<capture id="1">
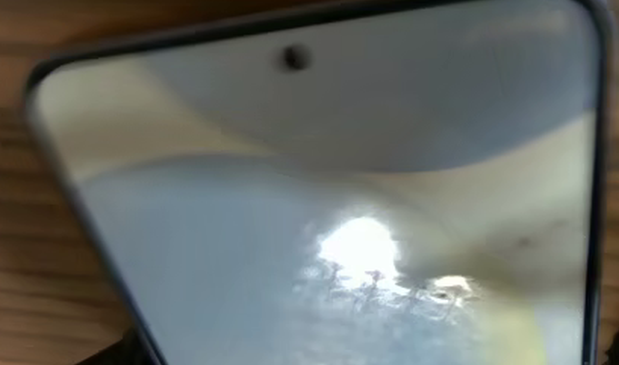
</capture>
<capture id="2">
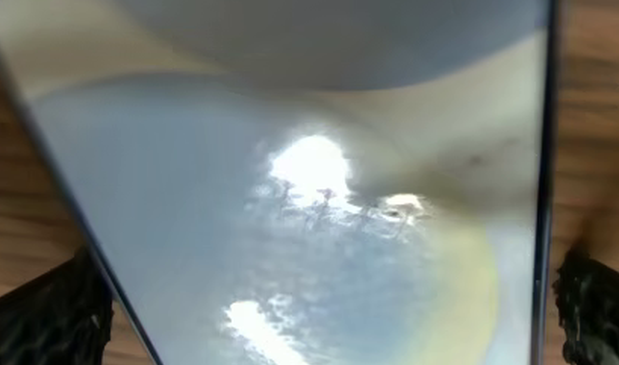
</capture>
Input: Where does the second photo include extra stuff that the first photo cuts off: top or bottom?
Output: bottom
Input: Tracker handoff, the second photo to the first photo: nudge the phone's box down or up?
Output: down
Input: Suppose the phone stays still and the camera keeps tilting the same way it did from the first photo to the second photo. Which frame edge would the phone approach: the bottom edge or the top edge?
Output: the top edge
